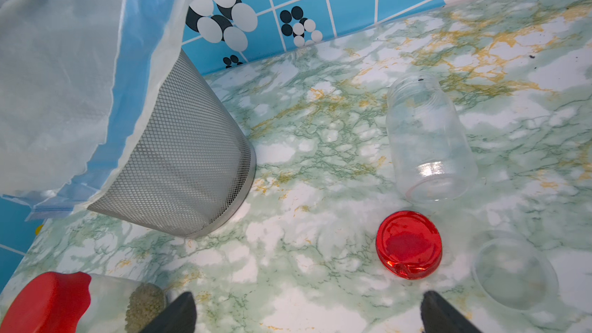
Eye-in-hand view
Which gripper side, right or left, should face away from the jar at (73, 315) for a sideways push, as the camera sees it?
Right.
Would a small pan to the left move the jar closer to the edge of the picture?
No.
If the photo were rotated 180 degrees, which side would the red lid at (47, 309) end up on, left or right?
Right.
